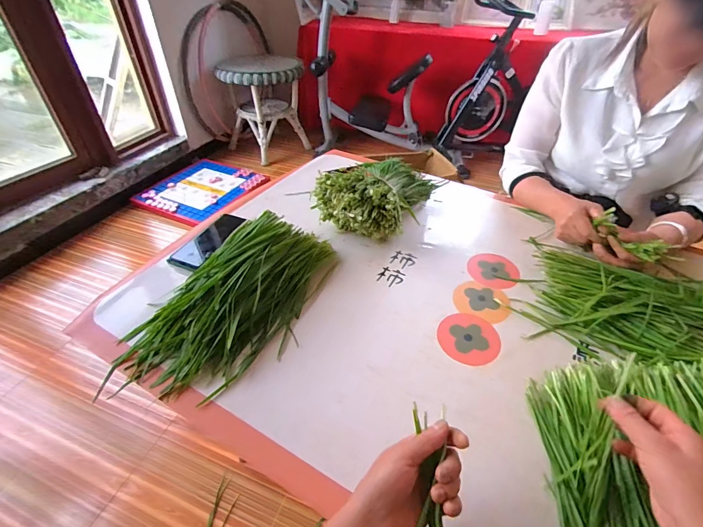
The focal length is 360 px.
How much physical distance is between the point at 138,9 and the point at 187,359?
7.783 ft

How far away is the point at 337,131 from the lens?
8.604 ft

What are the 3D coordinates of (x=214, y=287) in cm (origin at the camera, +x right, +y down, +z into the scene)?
(-21.2, 3.8, 55.3)

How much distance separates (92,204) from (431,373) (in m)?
1.952

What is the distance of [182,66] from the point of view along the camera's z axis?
2.163 m

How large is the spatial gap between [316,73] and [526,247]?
2.015m

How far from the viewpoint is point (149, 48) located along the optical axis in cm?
208.8

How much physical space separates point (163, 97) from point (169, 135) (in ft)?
0.737

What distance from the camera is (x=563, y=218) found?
0.698 meters

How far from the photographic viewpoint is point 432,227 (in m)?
0.783

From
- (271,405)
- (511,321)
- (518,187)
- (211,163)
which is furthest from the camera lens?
(211,163)

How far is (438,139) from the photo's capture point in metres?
2.442

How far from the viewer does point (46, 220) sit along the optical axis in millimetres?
1666

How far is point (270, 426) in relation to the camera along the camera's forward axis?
47.0 cm

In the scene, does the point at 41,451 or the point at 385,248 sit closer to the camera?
the point at 385,248

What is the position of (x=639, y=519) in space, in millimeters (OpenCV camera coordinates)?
(289, 257, 360)

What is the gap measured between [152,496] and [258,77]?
2116mm

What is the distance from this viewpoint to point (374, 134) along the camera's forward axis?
8.115 feet

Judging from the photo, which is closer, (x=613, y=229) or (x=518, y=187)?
(x=613, y=229)

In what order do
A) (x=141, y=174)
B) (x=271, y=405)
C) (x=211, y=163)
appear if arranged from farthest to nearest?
(x=211, y=163), (x=141, y=174), (x=271, y=405)

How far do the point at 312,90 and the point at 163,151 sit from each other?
3.401 feet

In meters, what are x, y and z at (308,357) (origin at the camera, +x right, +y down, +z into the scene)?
(-0.064, 0.140, 0.534)
